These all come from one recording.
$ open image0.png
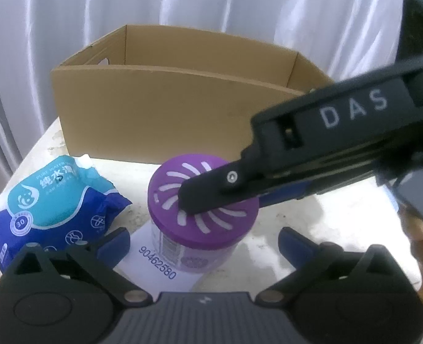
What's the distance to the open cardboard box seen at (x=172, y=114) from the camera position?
22.8 cm
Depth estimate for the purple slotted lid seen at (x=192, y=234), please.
13.0 cm
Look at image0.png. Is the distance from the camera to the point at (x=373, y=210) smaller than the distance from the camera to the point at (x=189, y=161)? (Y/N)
N
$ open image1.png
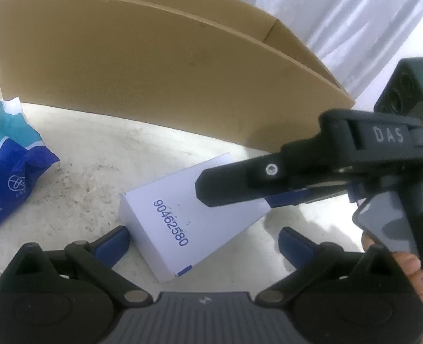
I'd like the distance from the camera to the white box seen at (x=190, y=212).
14.0 cm
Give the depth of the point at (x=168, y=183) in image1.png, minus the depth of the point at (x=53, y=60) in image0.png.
-32.4 cm
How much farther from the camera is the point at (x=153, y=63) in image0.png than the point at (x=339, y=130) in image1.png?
39.2 cm
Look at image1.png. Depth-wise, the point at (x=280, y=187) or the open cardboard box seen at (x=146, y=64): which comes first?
the point at (x=280, y=187)
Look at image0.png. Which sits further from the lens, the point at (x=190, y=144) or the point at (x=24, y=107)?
the point at (x=24, y=107)
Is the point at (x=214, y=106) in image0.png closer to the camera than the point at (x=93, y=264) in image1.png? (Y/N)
N
